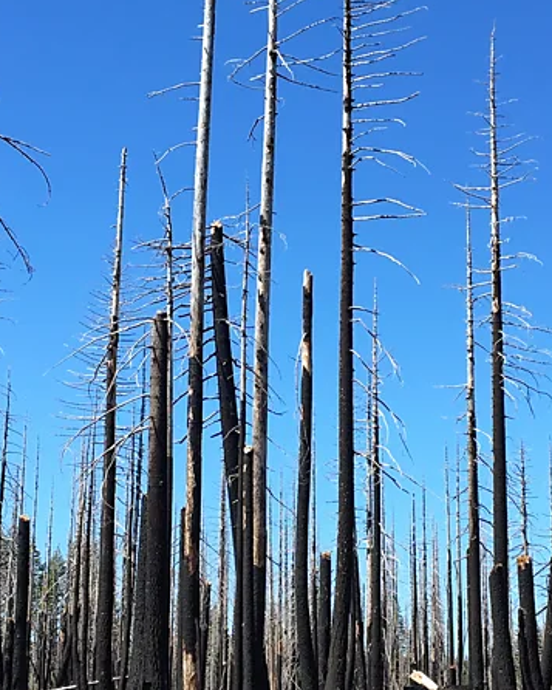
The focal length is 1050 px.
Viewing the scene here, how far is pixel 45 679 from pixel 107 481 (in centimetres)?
1400

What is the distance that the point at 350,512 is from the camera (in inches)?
602

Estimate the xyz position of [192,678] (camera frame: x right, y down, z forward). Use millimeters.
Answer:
(-1087, 4338, 13782)

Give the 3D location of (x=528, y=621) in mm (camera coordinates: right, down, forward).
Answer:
(4362, 4777, 18251)

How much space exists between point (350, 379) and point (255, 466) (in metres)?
1.92

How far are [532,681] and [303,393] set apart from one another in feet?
19.9

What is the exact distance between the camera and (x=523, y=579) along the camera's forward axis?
1840cm

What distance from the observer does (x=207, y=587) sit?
87.9 feet

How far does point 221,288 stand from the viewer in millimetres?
16000

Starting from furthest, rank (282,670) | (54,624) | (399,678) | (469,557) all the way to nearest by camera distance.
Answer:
(54,624) → (399,678) → (282,670) → (469,557)

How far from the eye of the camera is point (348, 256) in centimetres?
1612

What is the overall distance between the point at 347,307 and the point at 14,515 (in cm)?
1534

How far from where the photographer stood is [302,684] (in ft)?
49.6

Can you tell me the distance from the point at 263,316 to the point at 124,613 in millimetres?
14892

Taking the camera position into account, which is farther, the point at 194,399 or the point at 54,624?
the point at 54,624

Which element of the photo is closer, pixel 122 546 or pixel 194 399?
pixel 194 399

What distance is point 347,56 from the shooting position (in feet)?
54.9

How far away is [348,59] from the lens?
1670cm

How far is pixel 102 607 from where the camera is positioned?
19982mm

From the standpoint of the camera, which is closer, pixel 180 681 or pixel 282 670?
pixel 180 681

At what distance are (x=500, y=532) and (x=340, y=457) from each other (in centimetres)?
401

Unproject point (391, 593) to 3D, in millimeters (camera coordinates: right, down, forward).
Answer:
(4617, 9878, 42014)

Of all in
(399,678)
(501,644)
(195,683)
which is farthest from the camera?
(399,678)
